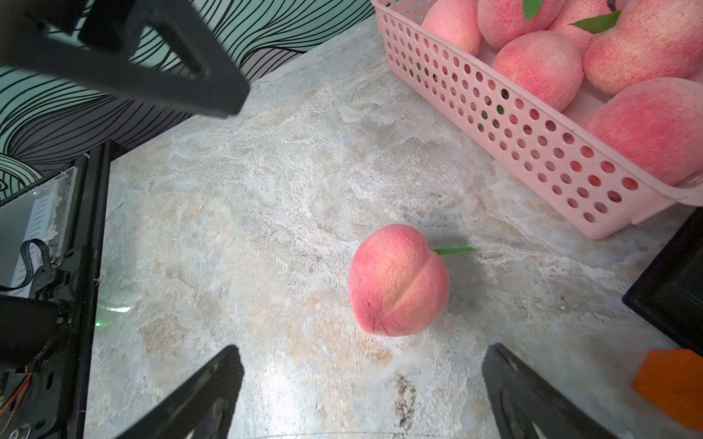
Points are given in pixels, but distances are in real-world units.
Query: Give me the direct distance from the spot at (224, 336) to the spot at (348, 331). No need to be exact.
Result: That's roughly 12 centimeters.
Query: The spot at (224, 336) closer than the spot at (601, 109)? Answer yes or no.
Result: no
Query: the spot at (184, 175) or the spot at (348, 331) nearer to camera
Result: The spot at (348, 331) is closer.
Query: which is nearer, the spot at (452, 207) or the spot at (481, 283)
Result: The spot at (481, 283), by the look of it.
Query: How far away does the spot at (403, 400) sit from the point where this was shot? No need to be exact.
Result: It's roughly 19 centimeters from the lens.
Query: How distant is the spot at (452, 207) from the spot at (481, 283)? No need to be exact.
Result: Estimated: 7 centimeters.
